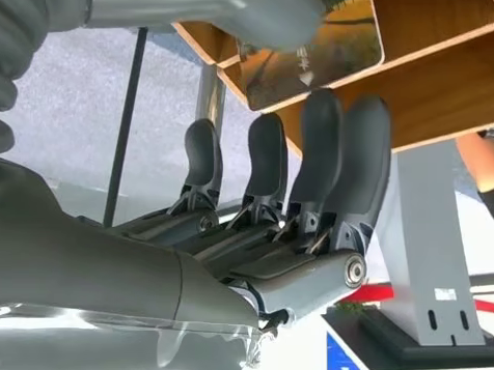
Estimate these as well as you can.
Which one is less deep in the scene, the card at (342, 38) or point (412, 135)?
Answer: the card at (342, 38)
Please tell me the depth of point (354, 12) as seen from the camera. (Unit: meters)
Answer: 0.125 m
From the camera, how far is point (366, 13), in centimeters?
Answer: 12.3 cm
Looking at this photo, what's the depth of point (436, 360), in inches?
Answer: 31.4 in
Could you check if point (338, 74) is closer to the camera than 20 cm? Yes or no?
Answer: yes
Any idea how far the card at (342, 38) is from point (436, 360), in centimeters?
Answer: 83.0 cm
